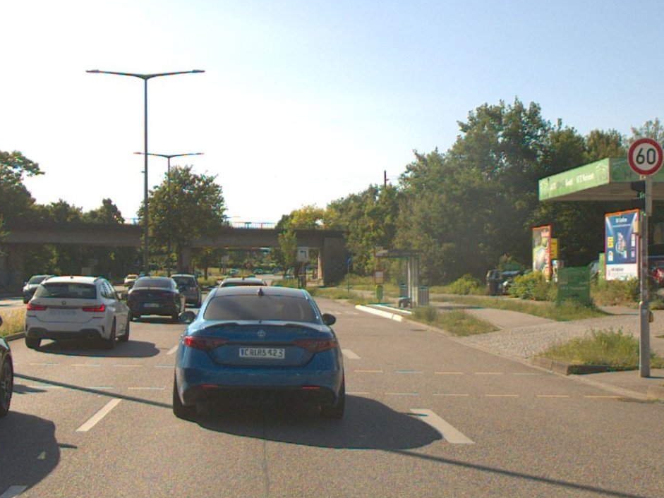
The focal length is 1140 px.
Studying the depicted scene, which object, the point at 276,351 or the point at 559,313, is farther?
the point at 559,313

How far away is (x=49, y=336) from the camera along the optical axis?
72.4 ft

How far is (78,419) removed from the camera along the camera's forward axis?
40.2ft

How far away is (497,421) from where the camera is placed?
12.7m

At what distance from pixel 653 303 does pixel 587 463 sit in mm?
33696

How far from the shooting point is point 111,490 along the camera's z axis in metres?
8.11

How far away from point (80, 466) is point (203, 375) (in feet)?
7.74

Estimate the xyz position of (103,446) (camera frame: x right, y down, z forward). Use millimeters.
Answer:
(-2092, 1725, 10321)

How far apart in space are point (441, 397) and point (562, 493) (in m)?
6.97

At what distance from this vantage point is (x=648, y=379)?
60.4 ft

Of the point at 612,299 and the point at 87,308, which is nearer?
the point at 87,308

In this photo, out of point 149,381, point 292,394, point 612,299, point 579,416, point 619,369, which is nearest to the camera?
point 292,394

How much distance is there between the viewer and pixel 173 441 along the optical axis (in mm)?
10654

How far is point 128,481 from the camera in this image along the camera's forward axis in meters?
8.55

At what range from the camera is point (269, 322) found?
11568mm

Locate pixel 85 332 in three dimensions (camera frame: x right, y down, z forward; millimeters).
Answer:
(-4837, 1563, 22187)

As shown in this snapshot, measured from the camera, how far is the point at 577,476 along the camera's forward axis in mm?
9200

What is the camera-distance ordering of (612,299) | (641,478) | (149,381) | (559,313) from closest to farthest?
1. (641,478)
2. (149,381)
3. (559,313)
4. (612,299)

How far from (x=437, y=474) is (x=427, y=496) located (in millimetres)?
979

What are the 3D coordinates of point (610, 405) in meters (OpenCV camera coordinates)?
(3.54, 1.90, 14.61)

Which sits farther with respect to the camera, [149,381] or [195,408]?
[149,381]

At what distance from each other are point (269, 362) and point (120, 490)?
3.27 metres

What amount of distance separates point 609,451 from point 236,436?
3545 millimetres
